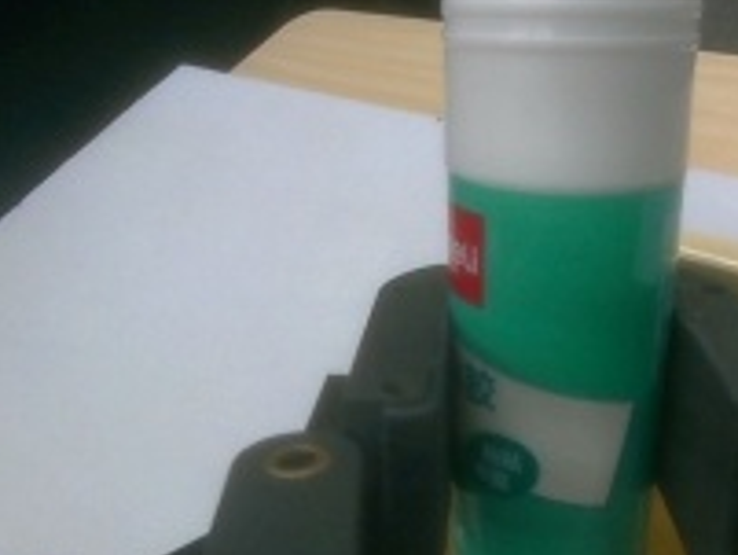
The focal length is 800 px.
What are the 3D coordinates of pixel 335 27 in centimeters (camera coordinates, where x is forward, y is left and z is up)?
(50.0, 1.9, 15.5)

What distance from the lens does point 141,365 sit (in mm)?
324

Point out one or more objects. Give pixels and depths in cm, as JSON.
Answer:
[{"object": "glue stick", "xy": [567, 292], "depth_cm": 7.8}]

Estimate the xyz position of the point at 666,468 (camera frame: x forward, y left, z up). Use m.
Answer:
(0.085, -0.033, -0.021)

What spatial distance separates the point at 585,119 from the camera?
73 mm

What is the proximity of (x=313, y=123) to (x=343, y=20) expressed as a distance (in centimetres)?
13.6

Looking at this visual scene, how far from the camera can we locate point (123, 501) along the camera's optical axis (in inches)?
11.05

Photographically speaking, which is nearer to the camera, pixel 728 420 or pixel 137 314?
pixel 728 420

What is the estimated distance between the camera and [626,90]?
2.87 inches

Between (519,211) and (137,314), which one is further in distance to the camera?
(137,314)

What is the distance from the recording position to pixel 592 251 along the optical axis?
7.7 centimetres

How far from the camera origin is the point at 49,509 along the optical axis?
11.42 inches

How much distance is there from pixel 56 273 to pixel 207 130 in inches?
4.08

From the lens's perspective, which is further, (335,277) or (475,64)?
(335,277)

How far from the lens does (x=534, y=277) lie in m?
0.078

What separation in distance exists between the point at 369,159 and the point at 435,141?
31 mm

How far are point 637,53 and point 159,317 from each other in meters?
0.290

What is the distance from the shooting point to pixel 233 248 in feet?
1.160
